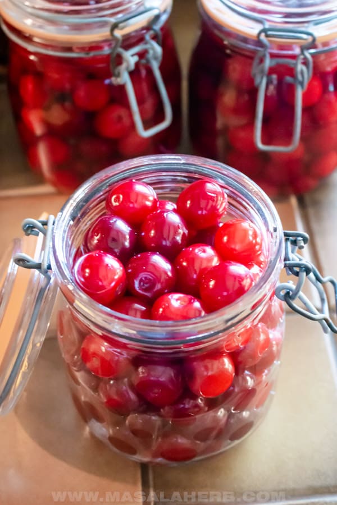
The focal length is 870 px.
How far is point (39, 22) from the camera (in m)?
0.458
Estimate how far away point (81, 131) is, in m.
0.490
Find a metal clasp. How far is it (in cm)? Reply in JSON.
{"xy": [133, 59], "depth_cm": 45.5}
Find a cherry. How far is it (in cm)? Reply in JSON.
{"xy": [100, 276], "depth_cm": 35.7}
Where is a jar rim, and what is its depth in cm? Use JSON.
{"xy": [170, 326], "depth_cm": 34.2}
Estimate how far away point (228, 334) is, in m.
0.358
